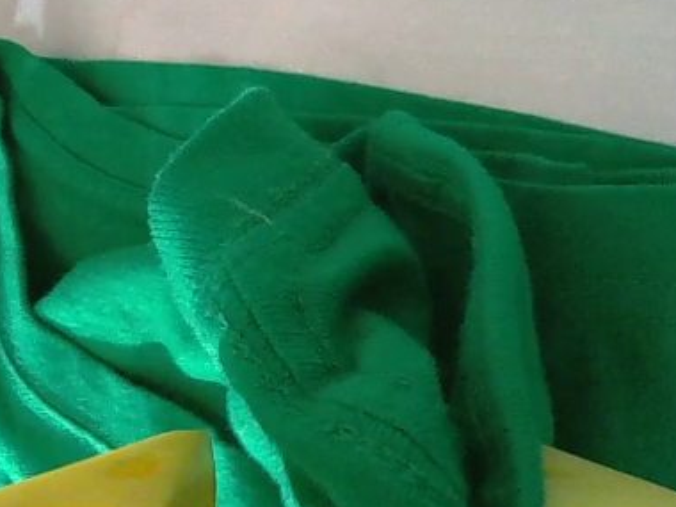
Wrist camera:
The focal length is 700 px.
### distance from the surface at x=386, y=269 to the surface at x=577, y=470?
4 centimetres

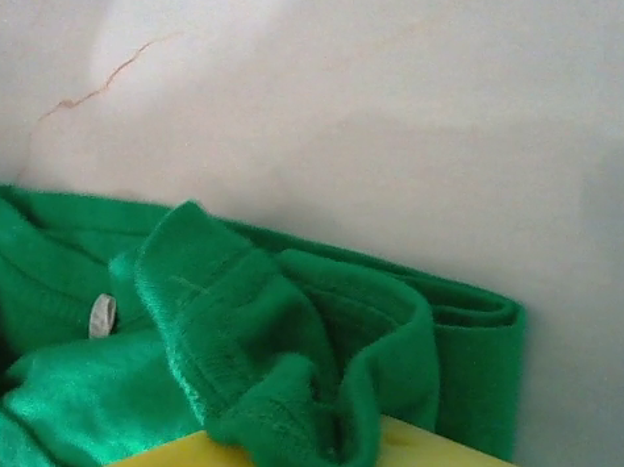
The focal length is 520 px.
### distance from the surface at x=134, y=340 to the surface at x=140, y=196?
5 centimetres

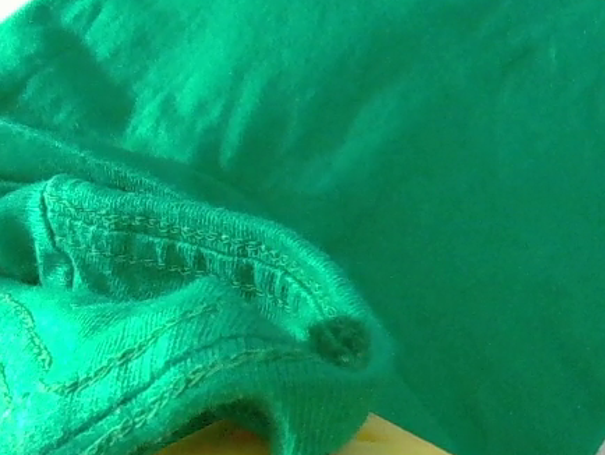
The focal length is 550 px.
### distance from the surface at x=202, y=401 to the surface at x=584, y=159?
17 centimetres

